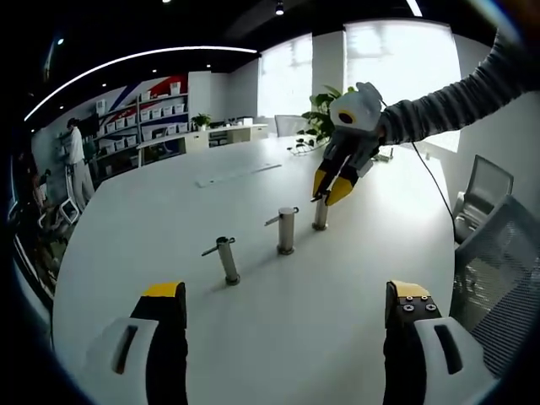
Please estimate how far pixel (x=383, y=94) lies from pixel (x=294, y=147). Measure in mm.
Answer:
Straight line: 2015 millimetres.
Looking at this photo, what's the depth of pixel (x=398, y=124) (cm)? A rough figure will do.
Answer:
It's 23 centimetres away.
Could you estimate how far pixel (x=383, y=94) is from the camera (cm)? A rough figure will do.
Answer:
182 centimetres, roughly.
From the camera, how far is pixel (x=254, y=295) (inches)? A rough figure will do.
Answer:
Close to 7 inches.
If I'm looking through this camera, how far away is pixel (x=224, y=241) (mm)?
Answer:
Roughly 168 millimetres.
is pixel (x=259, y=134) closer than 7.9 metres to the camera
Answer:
Yep
